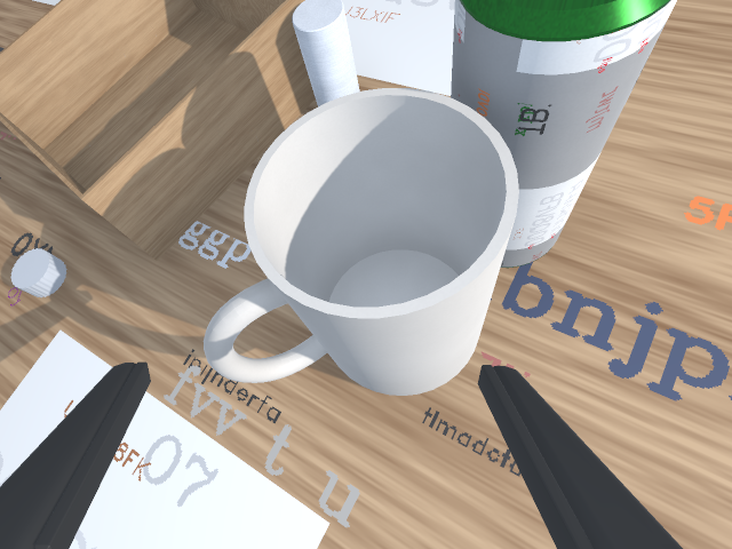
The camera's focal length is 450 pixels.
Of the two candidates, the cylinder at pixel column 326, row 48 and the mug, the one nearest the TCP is the mug.
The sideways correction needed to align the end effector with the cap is 166 mm to the left.
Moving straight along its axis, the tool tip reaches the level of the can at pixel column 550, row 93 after 58 mm.
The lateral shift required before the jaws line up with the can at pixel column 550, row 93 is 62 mm to the right.
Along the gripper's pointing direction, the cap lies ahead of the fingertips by 170 mm.
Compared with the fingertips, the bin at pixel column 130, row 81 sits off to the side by 141 mm to the left.
